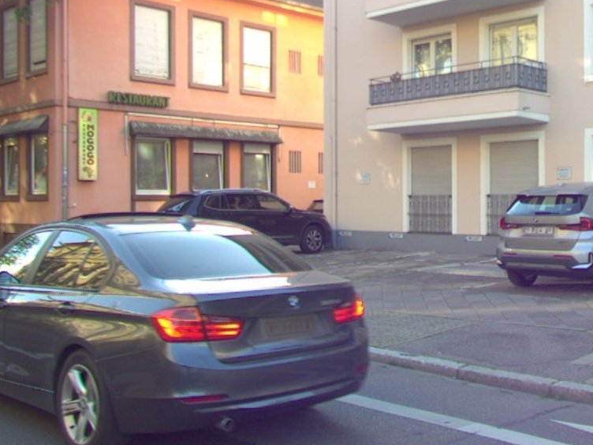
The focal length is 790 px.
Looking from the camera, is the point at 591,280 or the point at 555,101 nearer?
the point at 591,280

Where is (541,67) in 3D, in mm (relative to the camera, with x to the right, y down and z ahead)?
(5248, -3226, 16213)

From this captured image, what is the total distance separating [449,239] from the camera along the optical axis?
18516 mm

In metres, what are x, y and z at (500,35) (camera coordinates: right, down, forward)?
(4.74, -4.22, 17.72)

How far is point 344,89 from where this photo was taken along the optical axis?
2126 centimetres

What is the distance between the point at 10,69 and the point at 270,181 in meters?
8.82

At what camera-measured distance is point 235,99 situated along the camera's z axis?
89.8ft

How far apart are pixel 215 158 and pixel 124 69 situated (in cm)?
434

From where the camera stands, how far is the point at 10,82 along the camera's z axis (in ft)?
84.1

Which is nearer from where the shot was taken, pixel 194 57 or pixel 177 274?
pixel 177 274

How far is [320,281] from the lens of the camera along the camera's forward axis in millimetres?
4888

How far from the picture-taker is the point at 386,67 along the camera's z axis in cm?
2003

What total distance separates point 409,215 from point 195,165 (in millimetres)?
10346

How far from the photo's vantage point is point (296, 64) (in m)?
29.2

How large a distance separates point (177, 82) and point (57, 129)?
4204 millimetres

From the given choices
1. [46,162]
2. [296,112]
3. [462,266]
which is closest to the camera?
[462,266]

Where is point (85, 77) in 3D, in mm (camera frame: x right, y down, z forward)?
(-6011, -4111, 24096)

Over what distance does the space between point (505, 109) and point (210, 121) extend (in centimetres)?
1302

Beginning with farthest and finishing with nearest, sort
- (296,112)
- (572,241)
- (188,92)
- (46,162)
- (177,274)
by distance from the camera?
1. (296,112)
2. (188,92)
3. (46,162)
4. (572,241)
5. (177,274)

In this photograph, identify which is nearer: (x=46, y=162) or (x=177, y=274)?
(x=177, y=274)

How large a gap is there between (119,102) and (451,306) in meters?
16.4

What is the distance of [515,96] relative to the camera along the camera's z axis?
51.1 ft

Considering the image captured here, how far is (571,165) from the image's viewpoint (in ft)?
52.1
